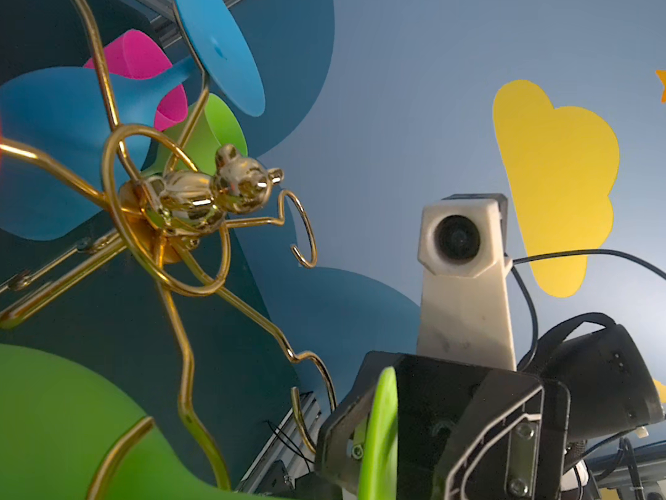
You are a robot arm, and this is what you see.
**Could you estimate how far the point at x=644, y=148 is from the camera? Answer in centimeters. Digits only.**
66.5

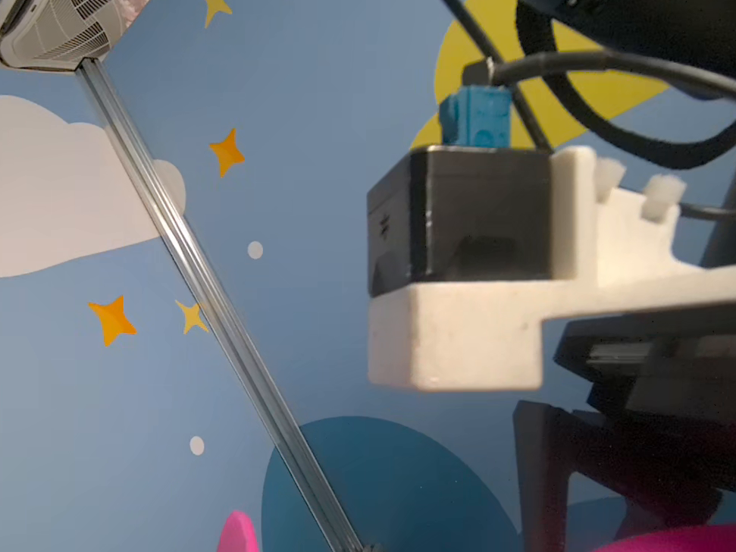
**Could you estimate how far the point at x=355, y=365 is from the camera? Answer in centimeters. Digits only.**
74.2

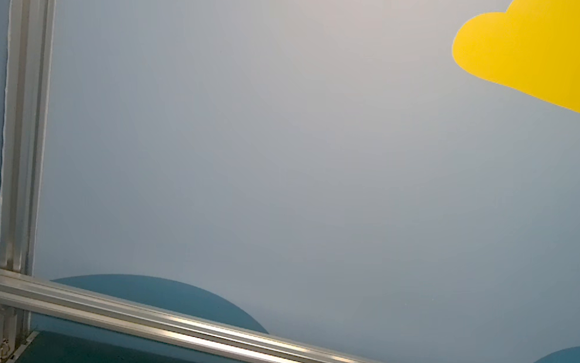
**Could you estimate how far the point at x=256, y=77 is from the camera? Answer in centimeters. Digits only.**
47.6

